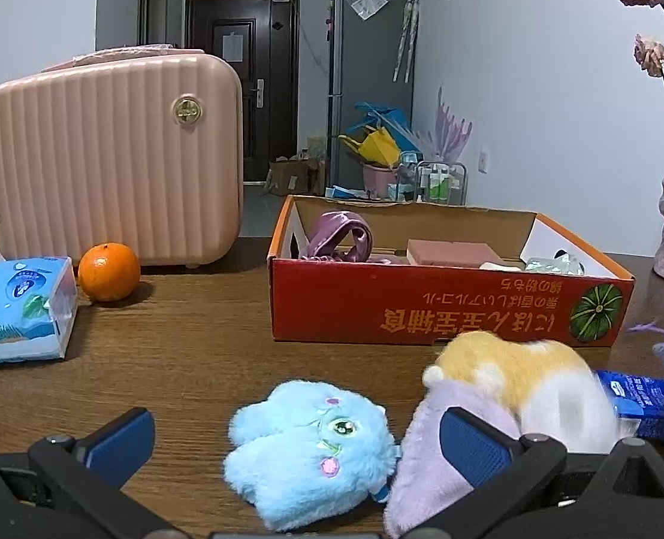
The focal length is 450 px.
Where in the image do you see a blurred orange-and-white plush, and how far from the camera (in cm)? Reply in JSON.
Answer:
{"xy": [510, 374], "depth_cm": 24.0}

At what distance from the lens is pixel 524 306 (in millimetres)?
346

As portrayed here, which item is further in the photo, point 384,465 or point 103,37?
point 103,37

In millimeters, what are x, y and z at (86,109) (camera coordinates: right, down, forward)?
(-247, -170, 390)

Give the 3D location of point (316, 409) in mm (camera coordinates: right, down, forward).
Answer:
(-8, 72, 222)

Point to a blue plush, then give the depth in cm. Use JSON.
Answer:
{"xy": [310, 461], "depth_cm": 19.3}

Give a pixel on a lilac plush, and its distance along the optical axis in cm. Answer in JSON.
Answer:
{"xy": [426, 440], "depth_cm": 19.3}

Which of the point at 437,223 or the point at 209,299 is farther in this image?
the point at 437,223

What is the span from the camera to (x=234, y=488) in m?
0.20

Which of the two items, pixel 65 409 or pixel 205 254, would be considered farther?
pixel 205 254

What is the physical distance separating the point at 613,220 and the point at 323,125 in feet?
12.98

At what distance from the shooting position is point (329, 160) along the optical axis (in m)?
3.16

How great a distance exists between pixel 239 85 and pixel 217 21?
4481 millimetres

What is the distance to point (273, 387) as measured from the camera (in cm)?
30.0

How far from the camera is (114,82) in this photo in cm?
38.6

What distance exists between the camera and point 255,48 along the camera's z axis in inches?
166.73

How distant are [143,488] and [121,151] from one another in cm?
34.0

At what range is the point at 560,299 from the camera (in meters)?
0.34

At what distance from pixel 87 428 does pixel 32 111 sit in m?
0.35

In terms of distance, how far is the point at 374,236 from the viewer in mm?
559
